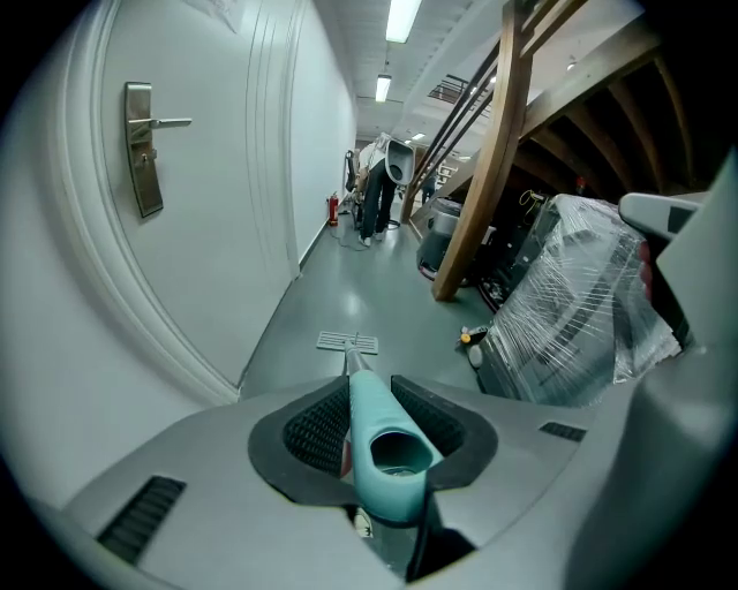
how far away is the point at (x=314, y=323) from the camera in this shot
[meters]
1.25 m
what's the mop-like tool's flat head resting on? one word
Floor
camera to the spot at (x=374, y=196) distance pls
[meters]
1.97 m
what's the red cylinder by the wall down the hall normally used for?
It looks like a fire extinguisher, which is used to put out small fires.
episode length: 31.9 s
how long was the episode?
The episode was 31.9 s long.
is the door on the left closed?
Yes, it's closed
